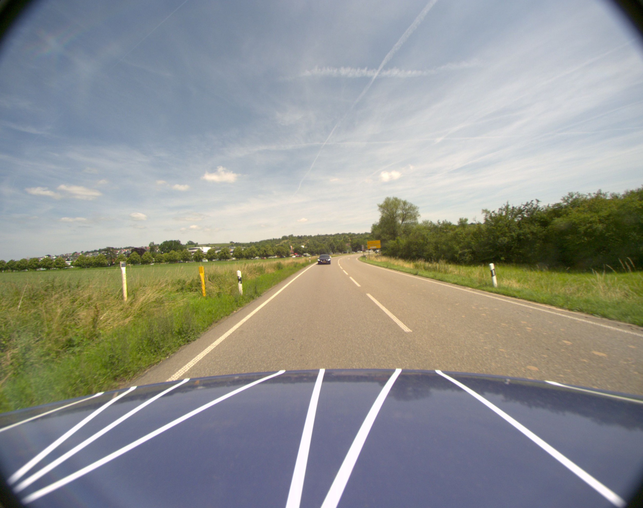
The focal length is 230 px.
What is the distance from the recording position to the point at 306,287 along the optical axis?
1125cm

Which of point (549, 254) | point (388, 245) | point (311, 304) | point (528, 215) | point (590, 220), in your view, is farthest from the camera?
point (388, 245)

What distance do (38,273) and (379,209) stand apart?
59606 millimetres

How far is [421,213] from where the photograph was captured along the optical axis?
57.4 meters

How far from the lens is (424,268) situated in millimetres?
16689

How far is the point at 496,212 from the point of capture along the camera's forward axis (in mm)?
25655

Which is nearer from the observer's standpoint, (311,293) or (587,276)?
(311,293)

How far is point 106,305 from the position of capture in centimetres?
652

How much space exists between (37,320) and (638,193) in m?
29.6

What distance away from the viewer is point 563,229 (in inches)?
690

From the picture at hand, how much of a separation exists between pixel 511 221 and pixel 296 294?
25.3 m

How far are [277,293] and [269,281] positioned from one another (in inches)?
121

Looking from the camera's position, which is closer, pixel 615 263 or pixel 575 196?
pixel 615 263

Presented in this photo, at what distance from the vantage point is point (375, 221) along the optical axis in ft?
216

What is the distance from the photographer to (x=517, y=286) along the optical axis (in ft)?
38.5

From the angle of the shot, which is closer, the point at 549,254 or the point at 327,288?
the point at 327,288

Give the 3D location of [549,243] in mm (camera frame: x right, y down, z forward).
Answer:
(20629, -1140, 20541)

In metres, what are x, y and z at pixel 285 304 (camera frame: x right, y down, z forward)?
(-1.24, 1.60, 7.61)

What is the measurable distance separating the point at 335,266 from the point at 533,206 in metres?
21.9

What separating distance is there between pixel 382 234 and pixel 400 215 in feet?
19.6

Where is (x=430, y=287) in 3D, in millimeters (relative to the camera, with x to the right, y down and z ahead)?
(4732, 1373, 9932)

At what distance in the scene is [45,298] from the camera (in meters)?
6.26

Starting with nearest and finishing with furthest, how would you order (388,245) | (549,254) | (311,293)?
(311,293), (549,254), (388,245)
